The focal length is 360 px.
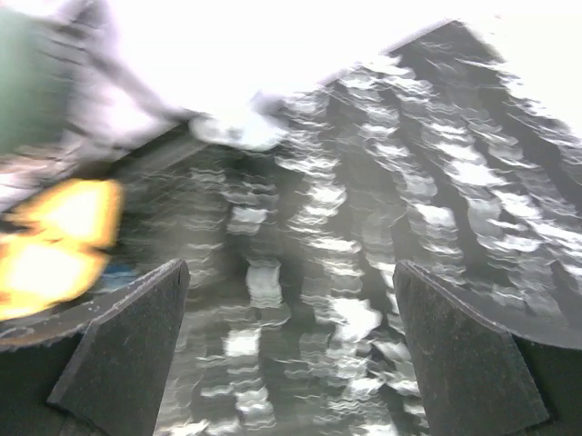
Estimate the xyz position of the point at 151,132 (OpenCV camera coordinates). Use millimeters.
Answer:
(-220, -138, 544)

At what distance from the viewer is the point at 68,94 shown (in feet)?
0.948

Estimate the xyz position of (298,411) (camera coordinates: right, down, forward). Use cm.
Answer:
(0.4, 17.9, 33.2)

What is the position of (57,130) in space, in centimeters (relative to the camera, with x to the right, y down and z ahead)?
(-19.9, -7.7, 29.6)

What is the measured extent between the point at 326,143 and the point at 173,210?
0.845 feet

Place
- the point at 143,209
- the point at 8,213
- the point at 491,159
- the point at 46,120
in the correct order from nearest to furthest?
the point at 46,120 < the point at 491,159 < the point at 143,209 < the point at 8,213

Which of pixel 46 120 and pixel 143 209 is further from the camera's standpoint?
pixel 143 209

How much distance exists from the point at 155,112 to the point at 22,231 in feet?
1.039

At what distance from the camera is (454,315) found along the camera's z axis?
9.4 centimetres

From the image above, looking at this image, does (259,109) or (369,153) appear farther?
(259,109)

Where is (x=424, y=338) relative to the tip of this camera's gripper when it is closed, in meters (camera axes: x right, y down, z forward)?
(0.044, 0.019, -0.033)

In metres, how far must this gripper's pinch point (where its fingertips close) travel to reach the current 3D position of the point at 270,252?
0.285

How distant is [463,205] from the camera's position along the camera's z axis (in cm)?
35.5

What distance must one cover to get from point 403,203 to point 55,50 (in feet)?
1.128

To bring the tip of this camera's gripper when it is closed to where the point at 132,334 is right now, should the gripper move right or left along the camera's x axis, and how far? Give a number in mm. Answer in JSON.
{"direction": "left", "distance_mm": 43}

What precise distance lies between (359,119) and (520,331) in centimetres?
42.7

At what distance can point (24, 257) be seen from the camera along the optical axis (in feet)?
1.841

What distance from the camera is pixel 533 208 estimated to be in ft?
1.066

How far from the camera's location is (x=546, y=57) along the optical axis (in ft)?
1.285

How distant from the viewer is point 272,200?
1.547ft

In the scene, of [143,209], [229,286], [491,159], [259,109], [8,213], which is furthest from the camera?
[8,213]

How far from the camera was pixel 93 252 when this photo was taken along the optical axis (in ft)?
1.680

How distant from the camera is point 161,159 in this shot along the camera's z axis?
574 millimetres

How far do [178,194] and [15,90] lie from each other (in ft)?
1.014

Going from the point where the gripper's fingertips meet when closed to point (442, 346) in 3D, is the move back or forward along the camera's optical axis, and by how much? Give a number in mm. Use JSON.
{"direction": "back", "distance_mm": 47}

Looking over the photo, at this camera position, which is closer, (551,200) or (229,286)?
(551,200)

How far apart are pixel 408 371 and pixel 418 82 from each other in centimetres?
34.9
